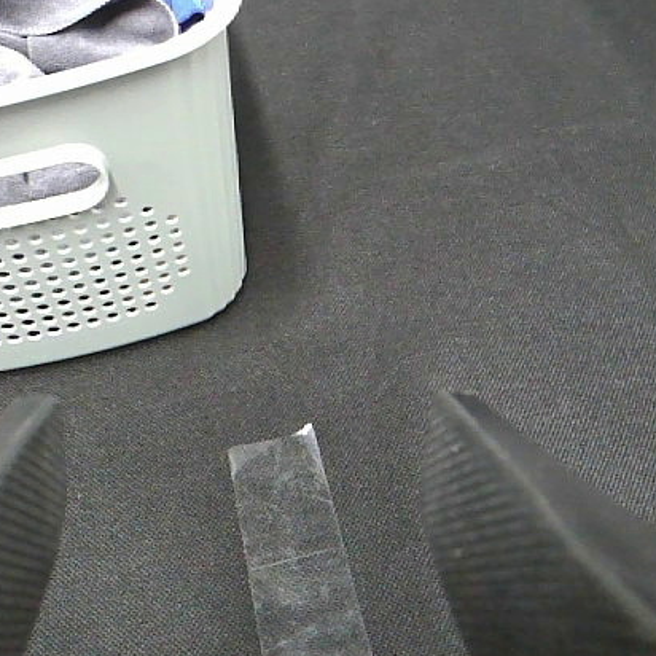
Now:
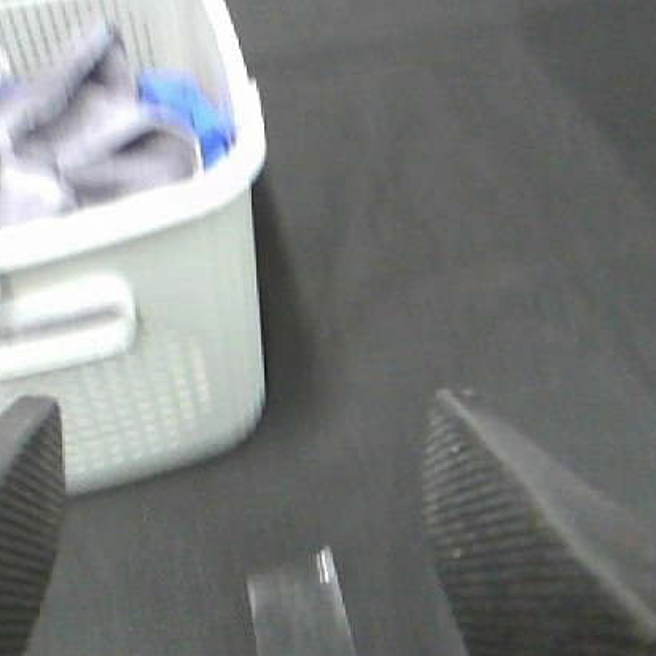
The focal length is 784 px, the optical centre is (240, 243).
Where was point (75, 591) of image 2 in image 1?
hidden
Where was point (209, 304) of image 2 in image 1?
[181, 161]
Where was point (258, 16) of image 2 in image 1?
out of view
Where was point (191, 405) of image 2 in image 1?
[167, 273]
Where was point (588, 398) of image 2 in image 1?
[573, 270]
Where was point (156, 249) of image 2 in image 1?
[122, 94]
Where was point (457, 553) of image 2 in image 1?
on the gripper
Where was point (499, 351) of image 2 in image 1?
[484, 226]
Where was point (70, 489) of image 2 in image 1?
[47, 363]
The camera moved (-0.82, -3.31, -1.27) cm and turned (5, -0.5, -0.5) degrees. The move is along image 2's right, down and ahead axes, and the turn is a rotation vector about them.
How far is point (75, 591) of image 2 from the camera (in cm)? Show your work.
In image 1: hidden, so can't triangulate
Estimated depth: about 39.9 cm
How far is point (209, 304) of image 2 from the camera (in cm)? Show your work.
In image 1: (181, 161)
Lens distortion: small
Corrected for the turn = (181, 161) rotated by (-5, 0.5, 0.5) degrees = (189, 229)
Shift in y = 229 - 304 = -75 px
Pixels from centre = 229 - 243 = -14 px
Depth = (focal length * move down - pixels from centre * move ahead) / shift = (784 * (-3.31) - (-14) * (-1.27)) / (-75) = (-2595.04 - 17.78) / (-75) = -2612.82 / (-75) = 34.8 cm
